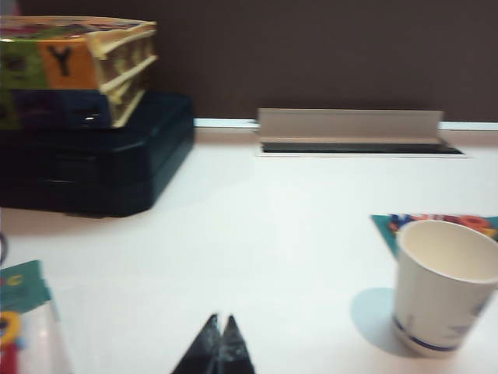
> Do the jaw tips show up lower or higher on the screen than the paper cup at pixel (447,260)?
lower
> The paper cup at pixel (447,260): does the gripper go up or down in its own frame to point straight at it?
down
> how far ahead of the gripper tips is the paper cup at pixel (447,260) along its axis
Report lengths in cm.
15.9 centimeters
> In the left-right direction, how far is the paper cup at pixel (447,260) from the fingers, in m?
right: 0.162 meters
